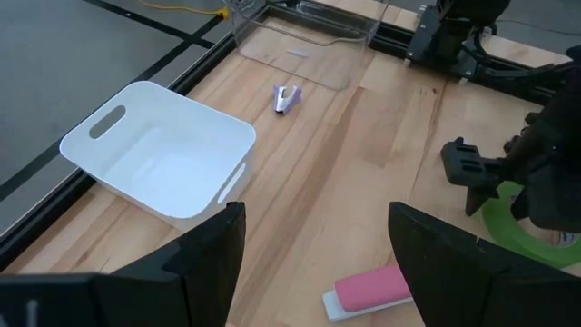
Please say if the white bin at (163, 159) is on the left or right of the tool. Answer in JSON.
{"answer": "left"}
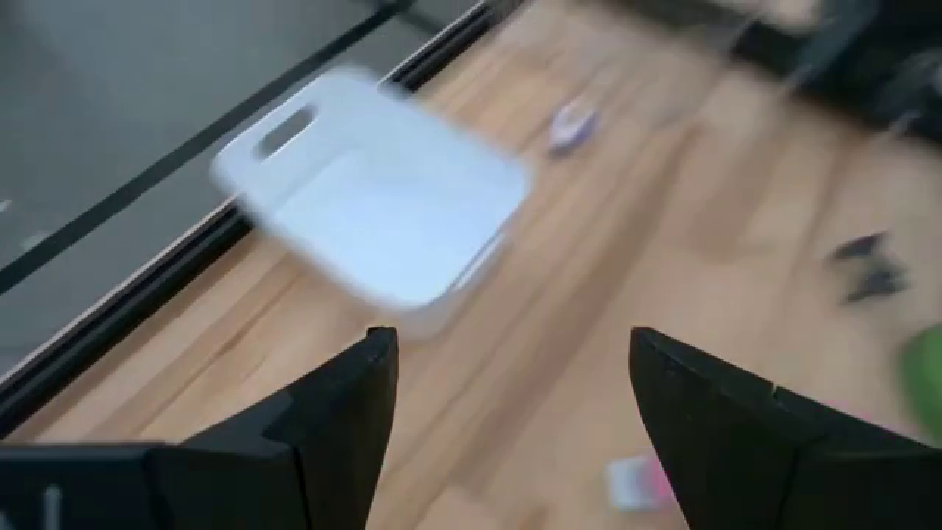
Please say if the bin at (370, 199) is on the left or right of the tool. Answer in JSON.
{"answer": "left"}
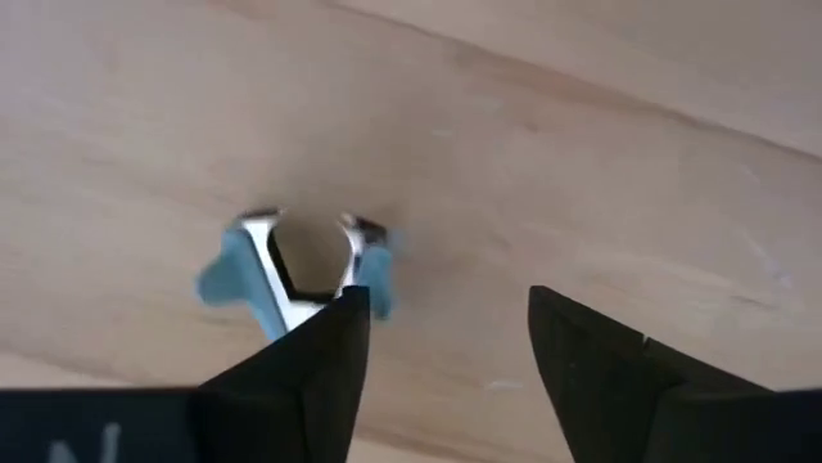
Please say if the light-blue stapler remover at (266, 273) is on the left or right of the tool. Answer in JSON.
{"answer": "left"}
